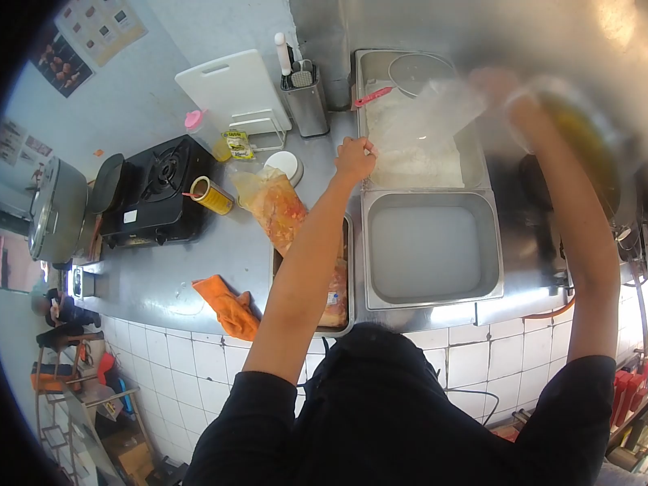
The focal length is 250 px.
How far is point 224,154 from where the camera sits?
760 mm

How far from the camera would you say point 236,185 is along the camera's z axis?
560 millimetres

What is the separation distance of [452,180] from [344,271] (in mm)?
417

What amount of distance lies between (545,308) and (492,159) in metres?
0.54

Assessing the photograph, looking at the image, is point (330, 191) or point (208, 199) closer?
point (330, 191)

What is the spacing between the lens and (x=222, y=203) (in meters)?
0.69

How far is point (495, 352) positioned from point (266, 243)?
1.52m

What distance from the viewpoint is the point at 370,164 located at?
1.529 feet

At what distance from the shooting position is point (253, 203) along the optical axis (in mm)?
572

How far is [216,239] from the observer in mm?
740

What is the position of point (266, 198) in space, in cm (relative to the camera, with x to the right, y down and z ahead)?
(-13.7, -10.2, 57.1)

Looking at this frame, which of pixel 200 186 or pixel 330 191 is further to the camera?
pixel 200 186

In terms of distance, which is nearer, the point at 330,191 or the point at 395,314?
the point at 330,191

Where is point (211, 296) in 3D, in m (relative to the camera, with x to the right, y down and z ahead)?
(-0.336, 0.153, 0.670)

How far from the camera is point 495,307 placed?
0.56 metres

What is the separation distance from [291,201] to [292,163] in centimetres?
16.7

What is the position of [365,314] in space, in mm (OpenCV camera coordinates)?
(186, 332, 1105)

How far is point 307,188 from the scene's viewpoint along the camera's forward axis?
0.75m

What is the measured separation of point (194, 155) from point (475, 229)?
880 mm

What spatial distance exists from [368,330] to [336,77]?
0.69 metres

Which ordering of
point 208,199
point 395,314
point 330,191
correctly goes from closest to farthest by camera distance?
point 330,191
point 208,199
point 395,314

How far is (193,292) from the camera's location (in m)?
0.72

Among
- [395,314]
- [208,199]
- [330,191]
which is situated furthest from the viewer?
[395,314]
